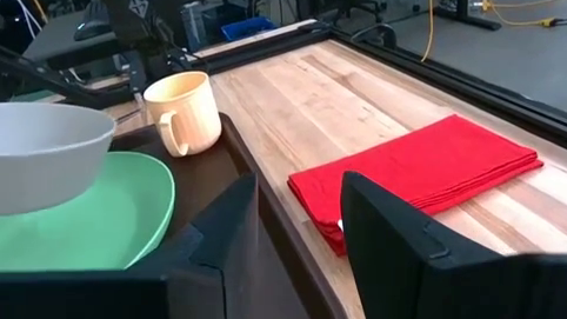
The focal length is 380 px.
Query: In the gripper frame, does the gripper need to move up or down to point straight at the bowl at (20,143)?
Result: down
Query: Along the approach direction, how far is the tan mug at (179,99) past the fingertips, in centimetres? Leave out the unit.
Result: 34.5
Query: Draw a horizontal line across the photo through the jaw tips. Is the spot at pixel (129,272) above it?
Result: nope
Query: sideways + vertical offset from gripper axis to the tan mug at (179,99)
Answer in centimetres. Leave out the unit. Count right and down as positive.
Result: [-11.1, 8.0]
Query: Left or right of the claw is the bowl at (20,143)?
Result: left
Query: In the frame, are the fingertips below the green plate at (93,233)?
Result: nope
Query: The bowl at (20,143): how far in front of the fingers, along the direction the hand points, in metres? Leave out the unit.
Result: 0.262
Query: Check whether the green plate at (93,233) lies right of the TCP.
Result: nope
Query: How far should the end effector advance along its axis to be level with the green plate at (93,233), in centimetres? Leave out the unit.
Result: 24.3
